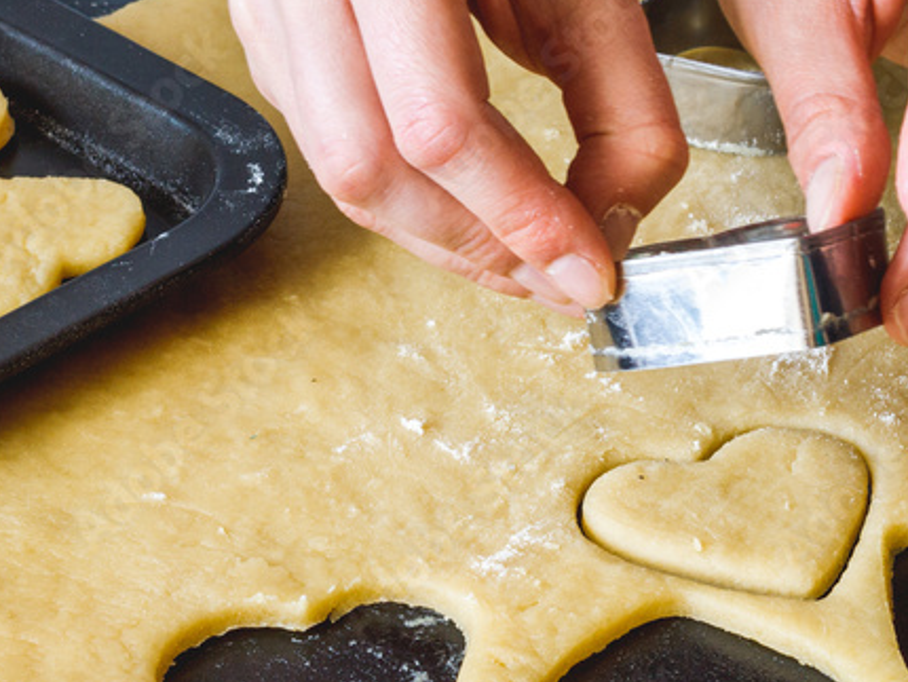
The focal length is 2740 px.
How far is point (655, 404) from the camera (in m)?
0.564
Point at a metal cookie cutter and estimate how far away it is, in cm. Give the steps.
Position in the image: (742, 294)
Edges: (590, 328), (885, 262)
Apparent size = sqrt((885 - 590)^2 + (328 - 262)^2) = 302 px
Physical size ≈ 5.5 cm
Depth = focal length * physical size / apparent size = 2740 * 5.5 / 302 = 49.9 cm
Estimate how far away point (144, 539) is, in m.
0.534
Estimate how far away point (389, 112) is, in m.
0.491
